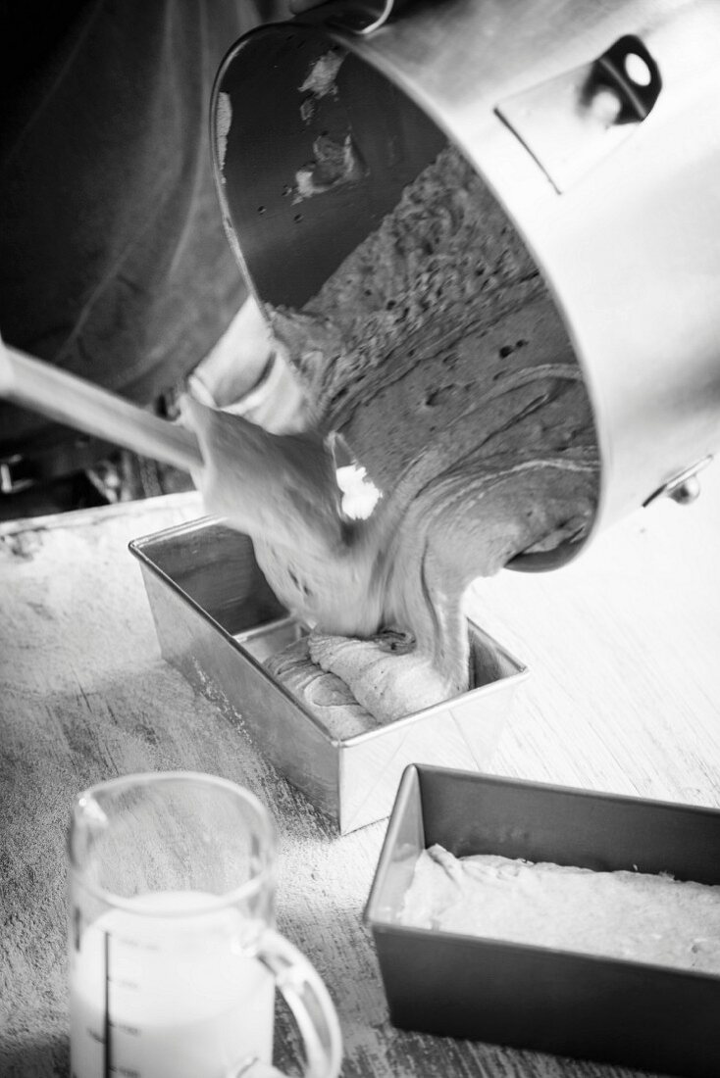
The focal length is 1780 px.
- Who is nearer to the camera, the metal clamp on bowl at pixel column 584, row 111 or the metal loaf pan at pixel column 285, row 732?
- The metal clamp on bowl.
- Report the depth difference of pixel column 45, row 183 with respect to pixel column 431, row 165. (Unit: mm)
- My estimate is 324 mm.
- What distance is pixel column 638, row 573 from the camera at? (Unit: mm)
- Maybe 1176 mm.
- Give me the depth of pixel column 223, row 113. (Unit: mm)
- It's about 923 mm away.
- Quick check: how far is the metal clamp on bowl at pixel column 584, row 111 from the metal loaf pan at pixel column 285, row 732? (Unit: mm)
- It's about 367 mm.
